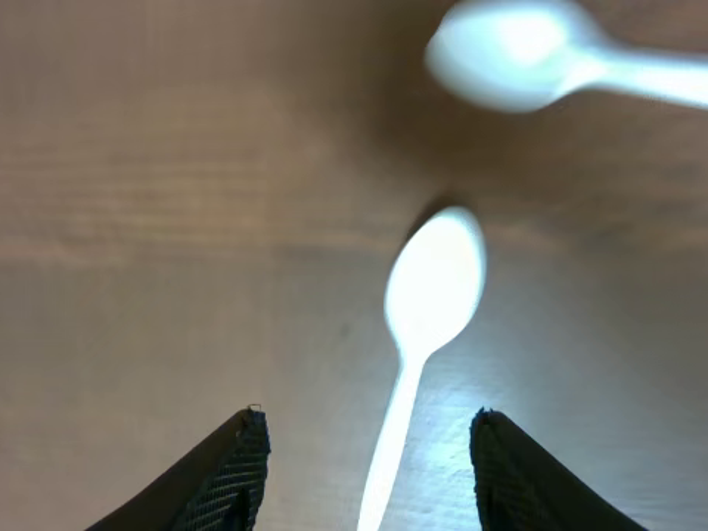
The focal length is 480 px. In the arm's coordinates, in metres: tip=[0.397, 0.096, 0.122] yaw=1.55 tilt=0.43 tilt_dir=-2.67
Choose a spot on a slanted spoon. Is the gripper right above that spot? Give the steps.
Slanted spoon: at (427, 317)
Where the gripper would land: (421, 317)
Error right in the picture ≈ 0.003 m
Error up in the picture ≈ 0.000 m
Picture right, in the arm's axes = (cos(yaw), sin(yaw)) = (cos(1.55), sin(1.55)) = (0.021, 1.000)
Picture up, in the arm's axes = (-sin(yaw), cos(yaw)) = (-1.000, 0.021)
Move = error right · picture right + error up · picture up = 0.003 · (0.021, 1.000) + 0.000 · (-1.000, 0.021) = (0.000, 0.003) m
New position = tip + move = (0.397, 0.096) + (0.000, 0.003) = (0.397, 0.099) m
Distance to move = √(0.000² + 0.003²) = 0.003 m
Lined up (within 0.02 m)? 0.003 < 0.02, so yes
